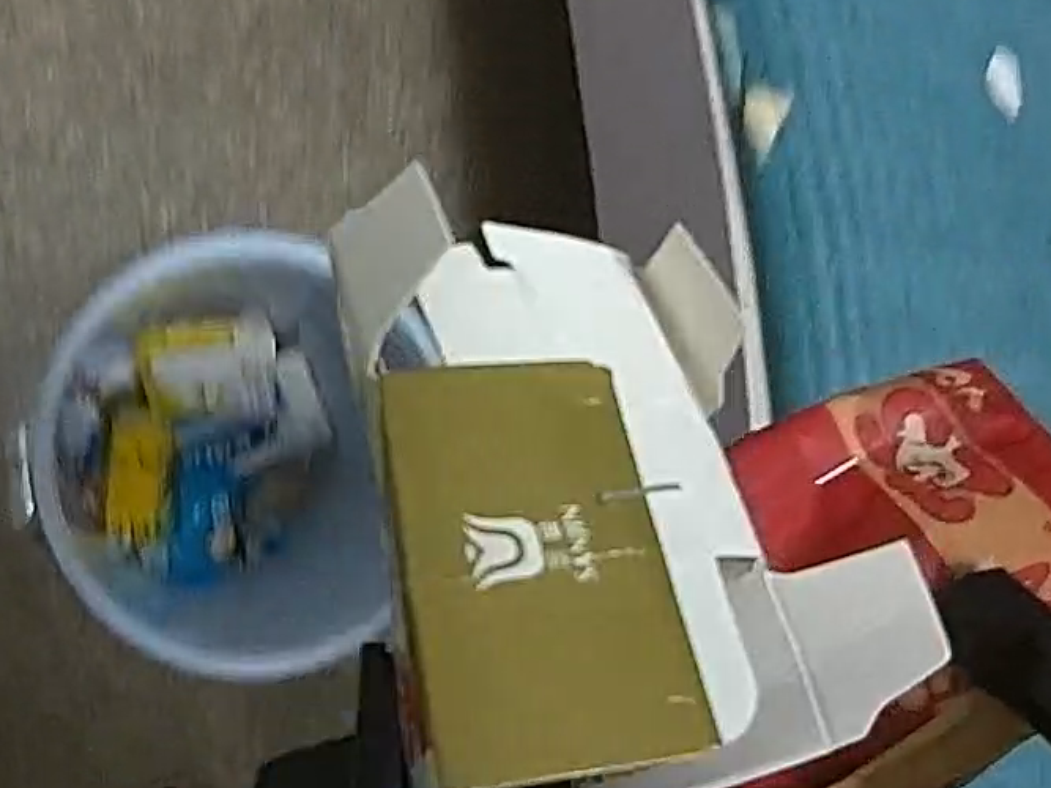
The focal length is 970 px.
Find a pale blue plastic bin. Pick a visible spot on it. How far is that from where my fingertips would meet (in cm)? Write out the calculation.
Where the fingertips would meet: at (397, 680), depth ≈ 13.1 cm
Pale blue plastic bin: at (273, 623), depth ≈ 59.6 cm
Forward = object depth - fingertip depth = 59.6 - 13.1 = 46.5 cm
Right of the fingertips ≈ -7.9 cm
Down from the fingertips ≈ 8.7 cm
Total distance = √(forward² + right² + down²) = √(46.5² + (-7.9)² + 8.7²) = 48.0 cm
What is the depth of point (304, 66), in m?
0.81
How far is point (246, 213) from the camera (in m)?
0.79
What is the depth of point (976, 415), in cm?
18.4
